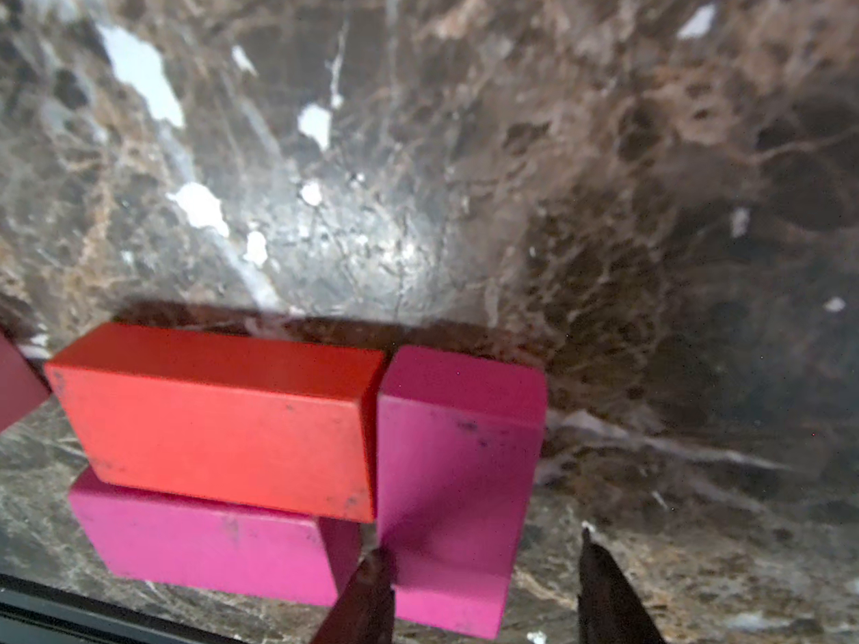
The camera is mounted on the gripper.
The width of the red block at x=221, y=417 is 3.2 centimetres.
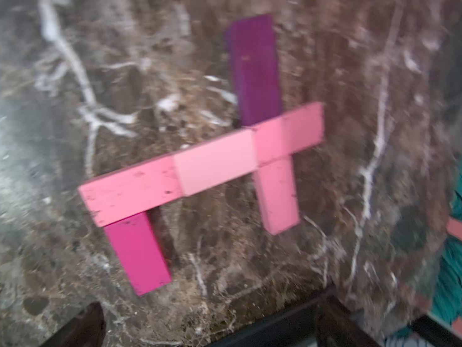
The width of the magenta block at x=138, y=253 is 3.0 centimetres.
